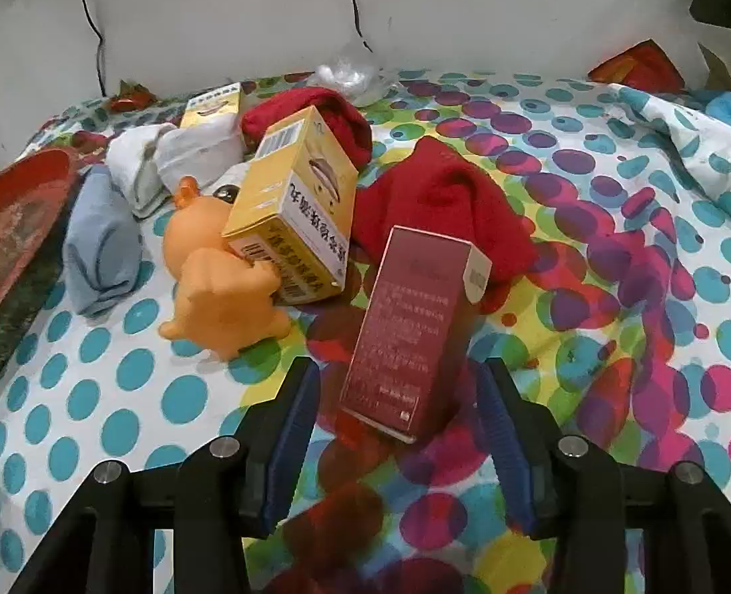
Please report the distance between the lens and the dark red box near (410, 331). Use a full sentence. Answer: The distance from the camera to the dark red box near (410, 331) comes out to 12.2 cm.
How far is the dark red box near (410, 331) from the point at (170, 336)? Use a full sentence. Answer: Measured in 3D, the distance from the dark red box near (410, 331) to the point at (170, 336) is 9.9 cm.
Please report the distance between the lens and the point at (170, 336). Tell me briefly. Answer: The point at (170, 336) is at a depth of 15.4 cm.
